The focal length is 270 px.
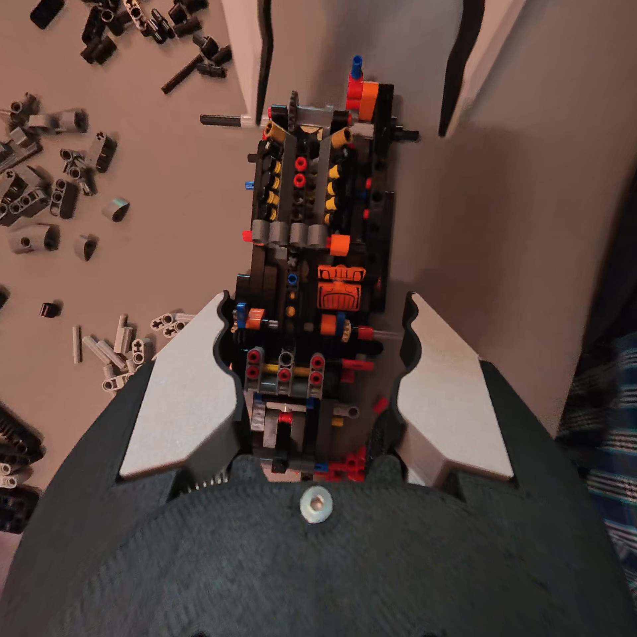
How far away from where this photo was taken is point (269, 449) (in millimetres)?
155

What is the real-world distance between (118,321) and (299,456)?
0.143 metres

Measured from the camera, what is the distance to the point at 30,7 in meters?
0.171

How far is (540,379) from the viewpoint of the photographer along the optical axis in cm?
16.1

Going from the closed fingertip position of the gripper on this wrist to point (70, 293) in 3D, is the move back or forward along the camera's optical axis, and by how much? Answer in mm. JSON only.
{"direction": "forward", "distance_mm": 24}

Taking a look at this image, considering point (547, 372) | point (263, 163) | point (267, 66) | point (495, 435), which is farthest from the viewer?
point (547, 372)

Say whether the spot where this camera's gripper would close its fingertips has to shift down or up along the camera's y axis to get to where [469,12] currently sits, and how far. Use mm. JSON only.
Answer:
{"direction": "up", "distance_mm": 90}

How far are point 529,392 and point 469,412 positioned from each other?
12.8 cm

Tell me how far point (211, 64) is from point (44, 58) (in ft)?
0.366

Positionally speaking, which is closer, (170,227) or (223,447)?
(223,447)

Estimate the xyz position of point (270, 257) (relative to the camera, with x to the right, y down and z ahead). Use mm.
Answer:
(-26, -33, 145)

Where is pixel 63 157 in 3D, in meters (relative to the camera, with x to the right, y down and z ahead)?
(-0.157, -0.099, 0.165)

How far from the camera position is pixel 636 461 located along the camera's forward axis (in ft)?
0.427

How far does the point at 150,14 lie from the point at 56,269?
0.564 ft

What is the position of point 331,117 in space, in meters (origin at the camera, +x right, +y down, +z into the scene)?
(0.007, -0.107, 0.143)

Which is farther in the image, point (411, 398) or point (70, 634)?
point (411, 398)

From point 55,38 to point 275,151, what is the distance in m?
0.177

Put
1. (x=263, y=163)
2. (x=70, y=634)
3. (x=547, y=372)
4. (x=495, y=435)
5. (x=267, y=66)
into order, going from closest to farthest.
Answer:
(x=70, y=634) → (x=495, y=435) → (x=267, y=66) → (x=263, y=163) → (x=547, y=372)

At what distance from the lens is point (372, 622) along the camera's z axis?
0.122 feet

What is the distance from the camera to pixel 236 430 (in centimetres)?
7.2

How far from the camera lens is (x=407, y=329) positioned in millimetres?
103

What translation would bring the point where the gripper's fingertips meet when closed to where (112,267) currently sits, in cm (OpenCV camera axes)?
(-13.3, -1.8, 2.2)

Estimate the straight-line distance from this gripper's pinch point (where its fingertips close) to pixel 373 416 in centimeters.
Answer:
8.6

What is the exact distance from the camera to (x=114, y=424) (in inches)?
2.65

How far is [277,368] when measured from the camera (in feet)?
0.444

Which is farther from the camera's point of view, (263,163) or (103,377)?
(103,377)

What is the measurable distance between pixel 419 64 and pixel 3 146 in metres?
0.262
